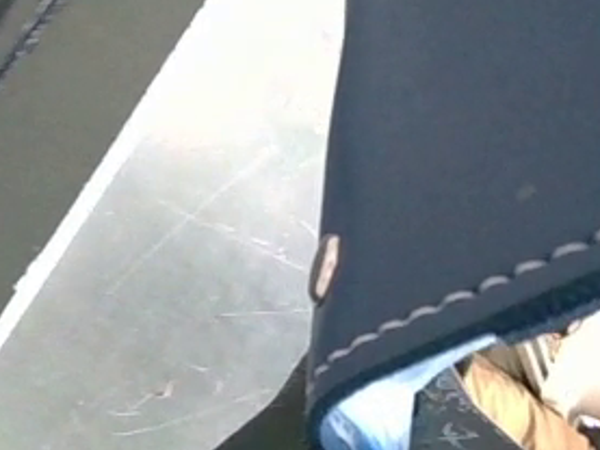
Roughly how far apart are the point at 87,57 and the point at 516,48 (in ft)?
0.90

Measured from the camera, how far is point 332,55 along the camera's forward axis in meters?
0.47

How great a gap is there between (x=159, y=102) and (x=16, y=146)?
69 millimetres

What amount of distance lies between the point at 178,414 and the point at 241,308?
5.9 centimetres

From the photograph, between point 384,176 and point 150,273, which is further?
point 150,273

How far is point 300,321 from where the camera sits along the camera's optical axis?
0.52 m

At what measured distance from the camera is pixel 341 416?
0.08 meters

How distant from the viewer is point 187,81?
38.8cm

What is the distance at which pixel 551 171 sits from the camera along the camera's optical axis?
7.5 centimetres

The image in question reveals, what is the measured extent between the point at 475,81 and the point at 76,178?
0.923ft

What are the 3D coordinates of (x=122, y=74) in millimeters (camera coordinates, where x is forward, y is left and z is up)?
(356, 65, 56)

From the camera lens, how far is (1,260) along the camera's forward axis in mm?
335

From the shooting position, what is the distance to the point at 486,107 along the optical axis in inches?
3.35

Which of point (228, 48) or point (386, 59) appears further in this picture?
point (228, 48)

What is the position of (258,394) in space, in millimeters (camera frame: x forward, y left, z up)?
(508, 21, -92)

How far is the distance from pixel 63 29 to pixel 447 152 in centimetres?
26.9

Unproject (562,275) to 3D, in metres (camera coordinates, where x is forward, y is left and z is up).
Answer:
(0.068, -0.020, -0.004)

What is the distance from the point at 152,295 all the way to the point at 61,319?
0.05 metres

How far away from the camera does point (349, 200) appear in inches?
3.53

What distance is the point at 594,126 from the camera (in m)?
0.07
